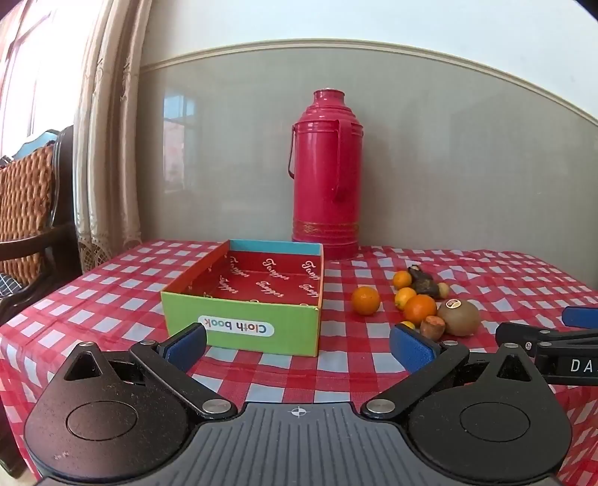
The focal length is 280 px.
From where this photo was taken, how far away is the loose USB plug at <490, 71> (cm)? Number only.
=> not in frame
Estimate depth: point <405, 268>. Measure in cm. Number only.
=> 51.7
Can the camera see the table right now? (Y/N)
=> Y
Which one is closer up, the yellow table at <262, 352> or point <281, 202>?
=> can't see any yellow table
